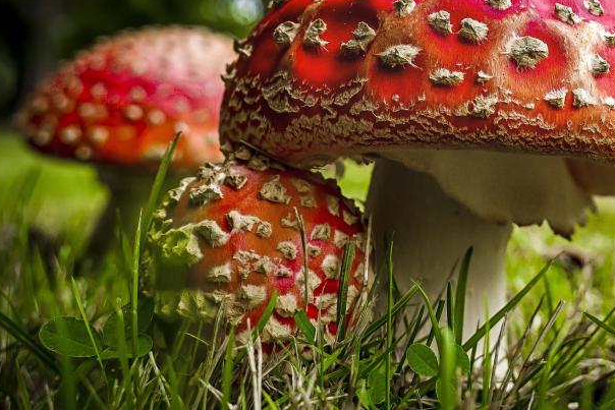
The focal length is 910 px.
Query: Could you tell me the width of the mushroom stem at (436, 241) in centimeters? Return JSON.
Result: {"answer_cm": 3.3}
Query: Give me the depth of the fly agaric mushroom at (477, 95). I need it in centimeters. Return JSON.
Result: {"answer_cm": 18.4}
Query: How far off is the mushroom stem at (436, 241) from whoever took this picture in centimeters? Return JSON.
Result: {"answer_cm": 23.5}
